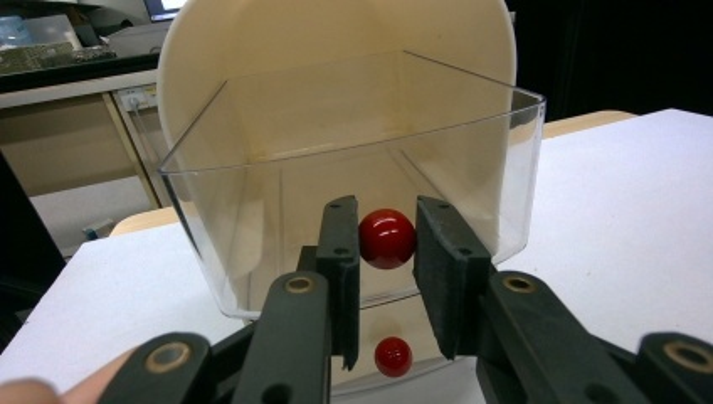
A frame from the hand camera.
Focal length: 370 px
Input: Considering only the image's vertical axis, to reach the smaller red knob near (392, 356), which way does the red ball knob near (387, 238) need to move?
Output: Down.
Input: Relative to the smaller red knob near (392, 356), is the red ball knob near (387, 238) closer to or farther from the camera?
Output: Closer.
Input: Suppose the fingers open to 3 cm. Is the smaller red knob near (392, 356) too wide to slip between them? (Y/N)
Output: N.
